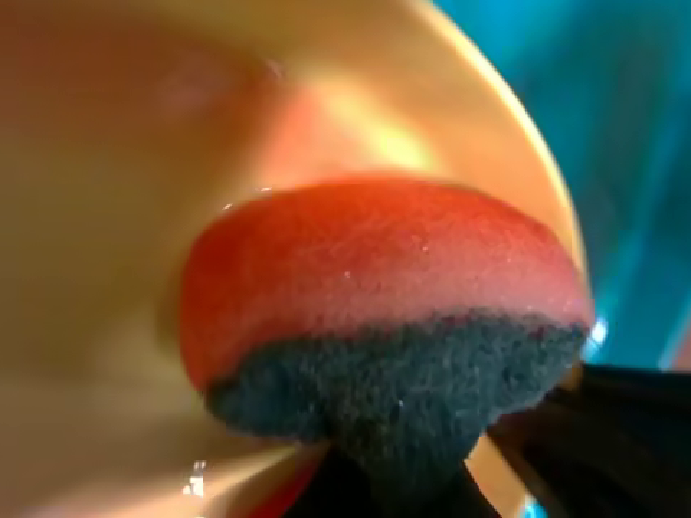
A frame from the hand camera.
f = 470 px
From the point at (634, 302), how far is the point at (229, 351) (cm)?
12 cm.
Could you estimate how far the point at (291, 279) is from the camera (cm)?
8 cm.
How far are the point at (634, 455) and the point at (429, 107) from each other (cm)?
7 cm.
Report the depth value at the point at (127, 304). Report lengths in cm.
8 cm.
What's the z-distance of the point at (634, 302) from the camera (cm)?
13 cm.
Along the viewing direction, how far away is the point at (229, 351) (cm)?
8 cm.
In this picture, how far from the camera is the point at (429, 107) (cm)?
8 cm.
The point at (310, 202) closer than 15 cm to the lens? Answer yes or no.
Yes.
